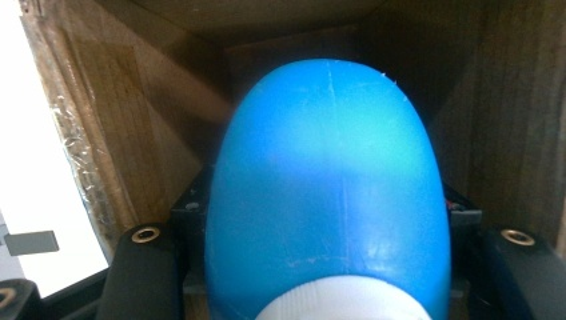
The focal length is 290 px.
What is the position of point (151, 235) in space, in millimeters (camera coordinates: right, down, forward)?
(-32, 18, 70)

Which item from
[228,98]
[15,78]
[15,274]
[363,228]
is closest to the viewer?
[363,228]

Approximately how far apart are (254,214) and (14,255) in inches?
12.76

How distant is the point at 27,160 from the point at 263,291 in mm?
281

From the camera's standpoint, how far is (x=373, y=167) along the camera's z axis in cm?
6.5

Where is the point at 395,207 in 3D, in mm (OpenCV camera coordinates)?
(25, 10, 64)

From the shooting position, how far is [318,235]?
61mm

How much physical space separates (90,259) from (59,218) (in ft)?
0.152

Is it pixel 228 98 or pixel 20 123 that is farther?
pixel 20 123

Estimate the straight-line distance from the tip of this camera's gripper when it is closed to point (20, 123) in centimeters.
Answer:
25.7

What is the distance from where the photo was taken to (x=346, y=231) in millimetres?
61

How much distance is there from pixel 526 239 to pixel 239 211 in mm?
66

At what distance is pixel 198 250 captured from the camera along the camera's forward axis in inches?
2.99

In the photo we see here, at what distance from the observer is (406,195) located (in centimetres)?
6.5

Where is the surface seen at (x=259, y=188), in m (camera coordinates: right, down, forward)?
(-0.005, 0.006, 0.066)

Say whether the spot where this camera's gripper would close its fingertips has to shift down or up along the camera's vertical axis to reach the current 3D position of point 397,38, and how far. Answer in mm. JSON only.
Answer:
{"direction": "up", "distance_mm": 70}

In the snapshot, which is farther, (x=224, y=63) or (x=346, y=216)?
(x=224, y=63)

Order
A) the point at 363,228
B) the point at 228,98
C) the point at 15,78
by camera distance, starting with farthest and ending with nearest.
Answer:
the point at 15,78, the point at 228,98, the point at 363,228

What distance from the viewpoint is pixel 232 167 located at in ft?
0.232

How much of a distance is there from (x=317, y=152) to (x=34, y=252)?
1.059 ft

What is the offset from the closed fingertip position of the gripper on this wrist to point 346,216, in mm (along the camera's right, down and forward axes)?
(4, 4, -52)

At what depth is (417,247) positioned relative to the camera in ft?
0.207

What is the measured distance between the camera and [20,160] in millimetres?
243

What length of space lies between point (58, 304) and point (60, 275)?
0.901ft

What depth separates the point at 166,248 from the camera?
6.5cm

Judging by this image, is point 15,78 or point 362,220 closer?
point 362,220

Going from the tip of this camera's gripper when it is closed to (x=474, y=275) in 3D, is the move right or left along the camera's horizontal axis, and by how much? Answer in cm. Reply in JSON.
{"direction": "right", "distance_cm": 3.8}
